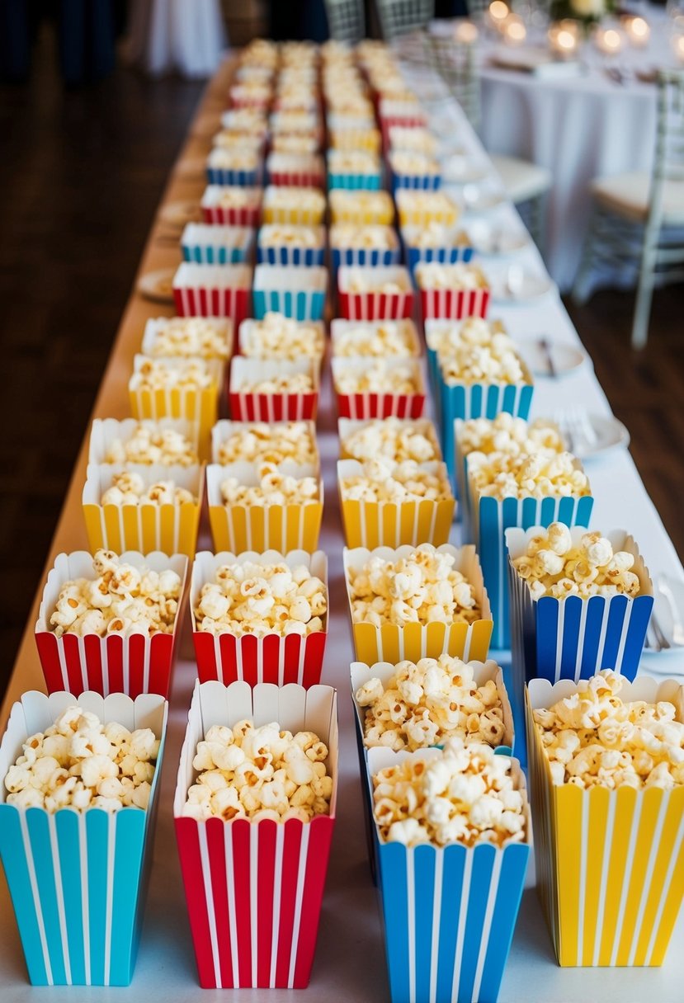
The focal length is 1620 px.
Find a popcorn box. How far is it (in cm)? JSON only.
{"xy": [255, 857], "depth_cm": 89.2}
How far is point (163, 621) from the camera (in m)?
1.09
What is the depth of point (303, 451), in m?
1.30
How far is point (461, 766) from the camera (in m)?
0.90
